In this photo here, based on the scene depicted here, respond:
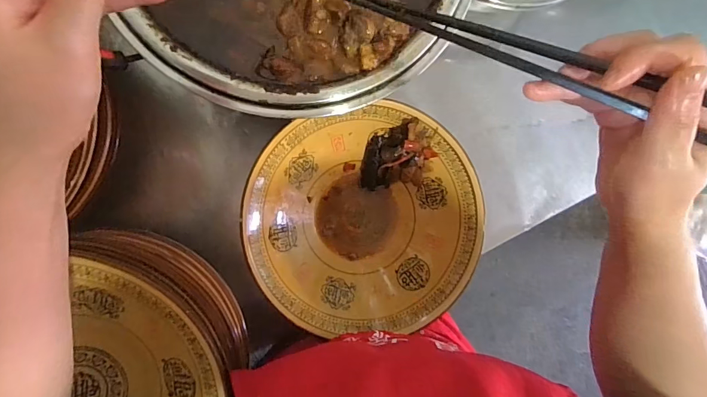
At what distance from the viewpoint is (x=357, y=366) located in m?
0.269

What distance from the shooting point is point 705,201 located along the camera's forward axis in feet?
4.047

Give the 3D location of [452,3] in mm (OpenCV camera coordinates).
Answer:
(74, -145, 301)

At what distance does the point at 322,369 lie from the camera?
270 mm

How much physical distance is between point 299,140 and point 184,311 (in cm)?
19.9

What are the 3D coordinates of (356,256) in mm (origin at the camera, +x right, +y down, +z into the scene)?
(4, 67, 467)

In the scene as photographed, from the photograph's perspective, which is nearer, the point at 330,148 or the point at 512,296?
the point at 330,148

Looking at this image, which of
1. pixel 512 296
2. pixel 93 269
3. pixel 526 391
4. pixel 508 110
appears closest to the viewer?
pixel 526 391

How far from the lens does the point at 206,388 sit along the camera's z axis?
0.303m

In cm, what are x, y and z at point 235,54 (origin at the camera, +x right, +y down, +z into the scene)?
(-8.9, -10.9, 30.5)

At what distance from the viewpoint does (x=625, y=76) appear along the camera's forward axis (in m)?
0.190

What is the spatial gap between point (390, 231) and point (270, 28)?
0.257 m

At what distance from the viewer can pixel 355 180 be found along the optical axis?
46.7 centimetres

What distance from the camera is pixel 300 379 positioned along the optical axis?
26.5cm

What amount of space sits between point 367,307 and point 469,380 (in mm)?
198

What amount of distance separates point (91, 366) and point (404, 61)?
34.7 centimetres

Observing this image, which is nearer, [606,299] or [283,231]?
[606,299]

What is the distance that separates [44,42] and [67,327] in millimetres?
157

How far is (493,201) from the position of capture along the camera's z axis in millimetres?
515

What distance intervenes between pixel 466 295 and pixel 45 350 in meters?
1.249

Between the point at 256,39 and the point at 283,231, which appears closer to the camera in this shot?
the point at 256,39

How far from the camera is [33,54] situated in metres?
0.154

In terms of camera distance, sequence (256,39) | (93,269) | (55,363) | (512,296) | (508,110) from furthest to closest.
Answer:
(512,296)
(508,110)
(256,39)
(93,269)
(55,363)
